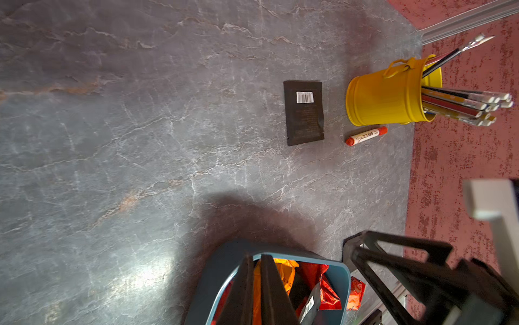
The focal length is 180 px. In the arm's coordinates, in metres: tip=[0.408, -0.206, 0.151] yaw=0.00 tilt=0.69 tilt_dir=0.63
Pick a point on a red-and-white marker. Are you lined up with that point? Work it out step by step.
Red-and-white marker: at (366, 135)
Going straight down, the gripper lands at: (191, 199)
Offset right in the image: about 0.350 m
Offset up in the image: about 0.076 m
Image right, in the arm's axes = (cos(yaw), sin(yaw)) = (cos(0.00), sin(0.00)) = (1.000, 0.000)
Image up, in the arm's axes = (-sin(yaw), cos(yaw)) = (0.000, 1.000)
Move = offset right * image right + offset up * image up = 0.350 * (1.000, 0.000) + 0.076 * (0.000, 1.000) = (0.350, 0.076) m
New position = tip + move = (0.408, -0.206) + (0.350, 0.076) = (0.758, -0.130) m
Distance to move = sqrt(0.350^2 + 0.076^2) = 0.358 m
Lined up (within 0.02 m)? 0.358 >= 0.02, so no
